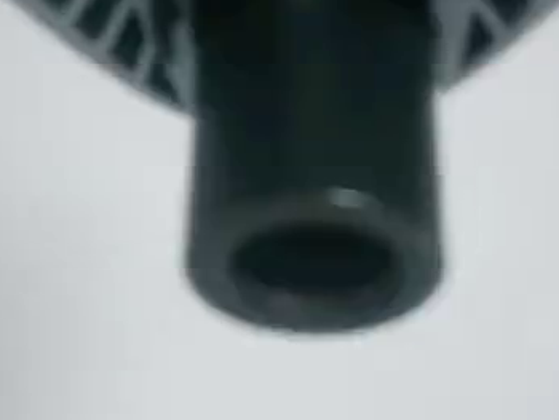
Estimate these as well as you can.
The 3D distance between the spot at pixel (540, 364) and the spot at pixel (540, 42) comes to eleven centimetres.
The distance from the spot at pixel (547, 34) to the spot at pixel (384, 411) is thirteen centimetres.
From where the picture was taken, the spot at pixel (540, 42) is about twenty-three centimetres away.
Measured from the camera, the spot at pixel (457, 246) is twenty-four centimetres away.
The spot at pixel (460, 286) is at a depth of twenty-five centimetres.
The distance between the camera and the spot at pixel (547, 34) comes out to twenty-three centimetres.
